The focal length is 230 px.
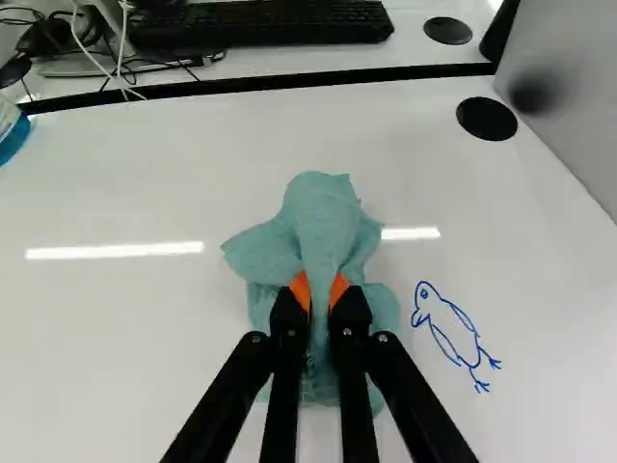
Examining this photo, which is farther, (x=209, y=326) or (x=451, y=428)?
(x=209, y=326)

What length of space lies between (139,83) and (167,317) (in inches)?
15.32

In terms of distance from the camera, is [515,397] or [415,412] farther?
[515,397]

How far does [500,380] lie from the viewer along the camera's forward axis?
21.8 centimetres

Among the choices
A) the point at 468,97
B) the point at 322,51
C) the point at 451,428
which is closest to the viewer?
the point at 451,428

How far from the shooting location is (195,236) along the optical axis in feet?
0.905

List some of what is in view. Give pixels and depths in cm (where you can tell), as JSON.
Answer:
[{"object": "black keyboard", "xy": [261, 23], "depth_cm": 37.6}, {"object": "round black desk grommet", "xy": [487, 118], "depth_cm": 34.1}, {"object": "blue bird drawing", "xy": [453, 333], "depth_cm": 23.4}, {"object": "green towel", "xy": [323, 222]}]

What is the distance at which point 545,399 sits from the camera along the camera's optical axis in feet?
0.692

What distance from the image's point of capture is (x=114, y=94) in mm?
373

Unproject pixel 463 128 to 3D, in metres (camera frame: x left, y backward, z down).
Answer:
(-0.214, -0.336, -0.164)

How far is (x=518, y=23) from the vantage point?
27.2 centimetres

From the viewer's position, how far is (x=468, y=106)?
350mm

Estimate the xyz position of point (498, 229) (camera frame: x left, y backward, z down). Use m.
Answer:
(-0.219, -0.276, -0.014)

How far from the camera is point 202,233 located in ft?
0.909

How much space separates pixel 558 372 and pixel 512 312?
6.8 cm

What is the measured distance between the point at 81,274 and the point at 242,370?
0.926ft

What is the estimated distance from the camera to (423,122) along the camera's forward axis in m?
0.340

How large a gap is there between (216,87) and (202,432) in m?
0.450
